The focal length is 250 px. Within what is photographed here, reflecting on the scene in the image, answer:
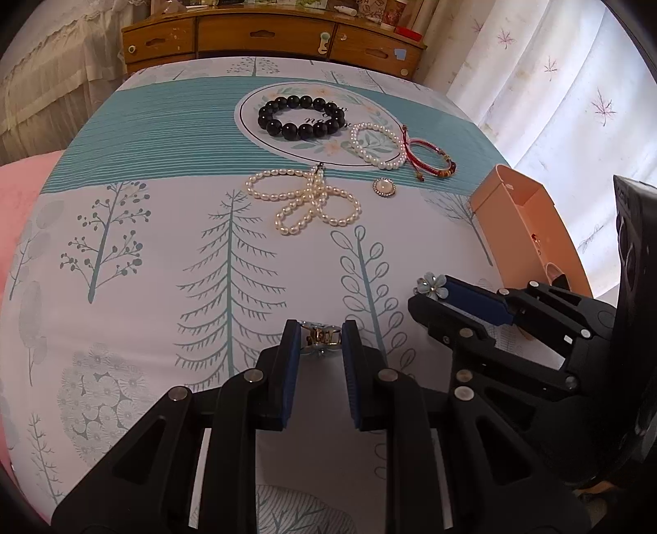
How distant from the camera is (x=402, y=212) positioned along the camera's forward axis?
0.20 meters

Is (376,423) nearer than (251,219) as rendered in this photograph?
Yes

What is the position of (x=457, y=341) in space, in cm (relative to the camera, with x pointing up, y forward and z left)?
(-4.0, 10.4, -6.5)

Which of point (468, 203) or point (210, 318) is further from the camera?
point (468, 203)

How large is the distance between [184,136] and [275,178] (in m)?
0.11

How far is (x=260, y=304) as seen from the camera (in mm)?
137

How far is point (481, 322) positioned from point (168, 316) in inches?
8.33

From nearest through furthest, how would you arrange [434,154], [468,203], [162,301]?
[162,301]
[468,203]
[434,154]

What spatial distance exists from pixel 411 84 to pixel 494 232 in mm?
410

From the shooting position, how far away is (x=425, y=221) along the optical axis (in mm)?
198

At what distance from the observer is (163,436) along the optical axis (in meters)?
0.05

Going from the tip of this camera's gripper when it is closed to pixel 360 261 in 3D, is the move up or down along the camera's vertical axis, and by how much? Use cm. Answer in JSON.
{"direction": "up", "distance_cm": 3.2}

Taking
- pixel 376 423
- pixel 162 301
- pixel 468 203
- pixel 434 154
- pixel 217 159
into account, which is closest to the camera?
pixel 376 423

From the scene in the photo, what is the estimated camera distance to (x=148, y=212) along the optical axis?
0.491ft

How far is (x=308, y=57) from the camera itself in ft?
2.31

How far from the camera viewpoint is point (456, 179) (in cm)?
24.8

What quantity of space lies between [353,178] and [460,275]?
0.12 m

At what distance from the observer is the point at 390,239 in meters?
0.18

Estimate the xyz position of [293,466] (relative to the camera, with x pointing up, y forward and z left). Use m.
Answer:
(-0.106, 0.096, 0.015)

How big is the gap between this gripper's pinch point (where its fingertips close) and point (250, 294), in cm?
4.4

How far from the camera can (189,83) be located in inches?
10.27

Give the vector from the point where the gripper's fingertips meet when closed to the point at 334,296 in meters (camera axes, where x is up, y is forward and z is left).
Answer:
(0.012, 0.018, -0.008)

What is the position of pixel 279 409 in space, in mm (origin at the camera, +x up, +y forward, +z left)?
(-47, 68, 13)

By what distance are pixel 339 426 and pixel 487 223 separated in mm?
218

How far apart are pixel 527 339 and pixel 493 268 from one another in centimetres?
7.6

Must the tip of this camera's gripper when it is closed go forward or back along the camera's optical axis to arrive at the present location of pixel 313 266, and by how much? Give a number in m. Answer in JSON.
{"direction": "forward", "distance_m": 0.025}
